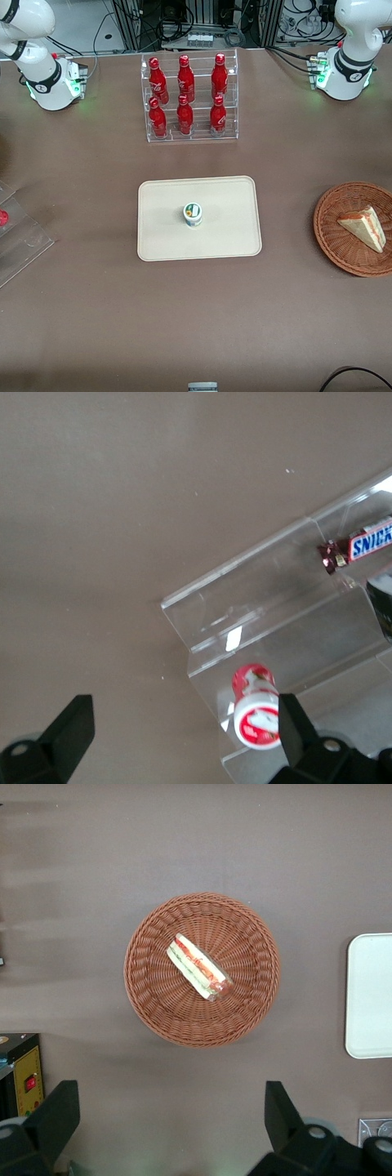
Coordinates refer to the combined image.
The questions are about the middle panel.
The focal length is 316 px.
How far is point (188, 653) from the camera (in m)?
0.474
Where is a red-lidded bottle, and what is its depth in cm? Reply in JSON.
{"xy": [256, 718], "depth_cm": 30.1}
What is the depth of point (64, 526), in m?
0.432
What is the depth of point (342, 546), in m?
0.386
